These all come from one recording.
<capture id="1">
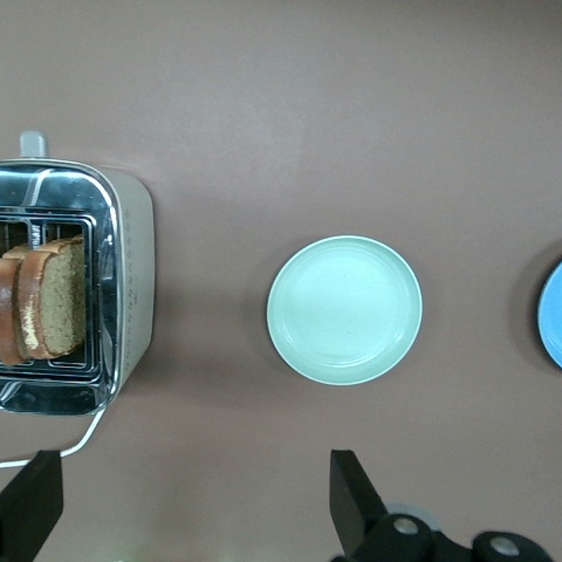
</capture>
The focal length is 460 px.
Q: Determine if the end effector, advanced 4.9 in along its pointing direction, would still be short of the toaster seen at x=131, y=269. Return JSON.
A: {"answer": true}
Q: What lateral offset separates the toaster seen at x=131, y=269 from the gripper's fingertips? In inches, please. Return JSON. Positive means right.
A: {"right_in": -3.4}
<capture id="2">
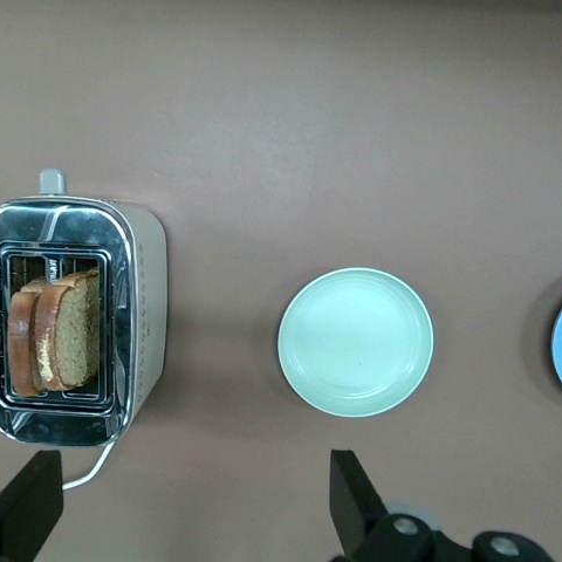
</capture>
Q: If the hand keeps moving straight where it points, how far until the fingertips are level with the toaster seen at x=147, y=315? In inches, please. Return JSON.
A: {"answer_in": 12.5}
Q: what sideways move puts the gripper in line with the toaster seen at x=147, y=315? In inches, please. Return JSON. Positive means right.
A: {"right_in": -2.9}
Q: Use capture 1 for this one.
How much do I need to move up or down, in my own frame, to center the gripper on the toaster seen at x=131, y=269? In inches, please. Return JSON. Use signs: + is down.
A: {"down_in": -2.1}
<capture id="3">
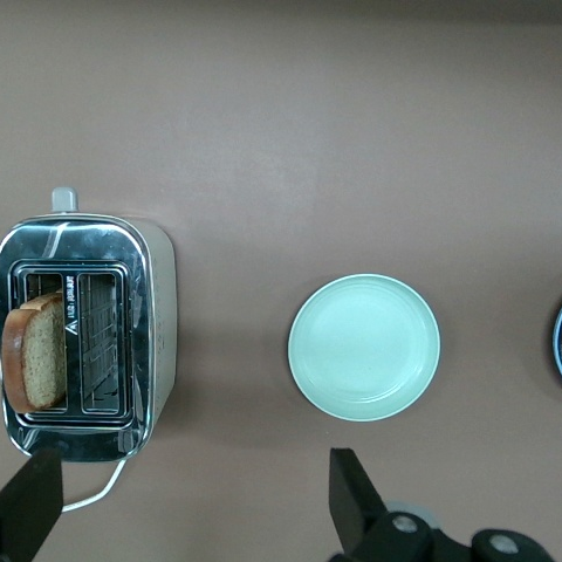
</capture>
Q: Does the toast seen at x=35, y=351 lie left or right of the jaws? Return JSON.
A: {"answer": "left"}
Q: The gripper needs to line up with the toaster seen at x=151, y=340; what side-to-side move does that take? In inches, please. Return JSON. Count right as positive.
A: {"right_in": -2.5}
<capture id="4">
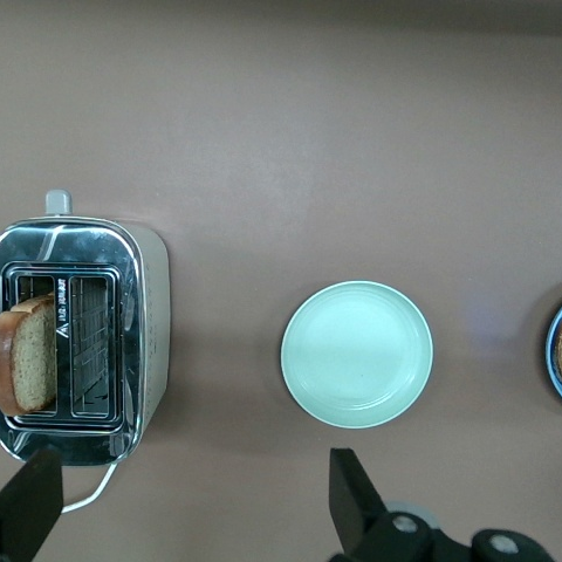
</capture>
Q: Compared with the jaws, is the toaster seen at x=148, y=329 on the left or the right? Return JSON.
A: {"answer": "left"}
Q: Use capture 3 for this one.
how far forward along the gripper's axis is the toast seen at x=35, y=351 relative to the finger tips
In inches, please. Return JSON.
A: {"answer_in": 9.9}
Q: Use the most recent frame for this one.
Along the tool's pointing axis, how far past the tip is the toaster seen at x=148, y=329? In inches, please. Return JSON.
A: {"answer_in": 11.4}
